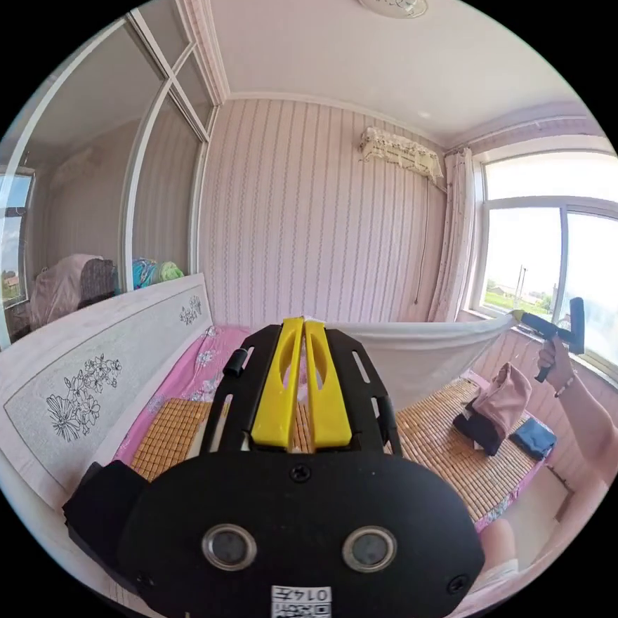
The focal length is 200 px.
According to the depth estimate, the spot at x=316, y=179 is 1.52m from the camera.
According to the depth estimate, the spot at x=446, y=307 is 1.85m from the camera.
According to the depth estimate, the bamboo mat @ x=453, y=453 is 0.57m from the camera.
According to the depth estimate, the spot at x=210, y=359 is 1.17m from the camera.
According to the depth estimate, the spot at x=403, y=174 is 1.63m from the camera.
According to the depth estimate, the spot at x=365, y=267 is 1.85m from the camera.
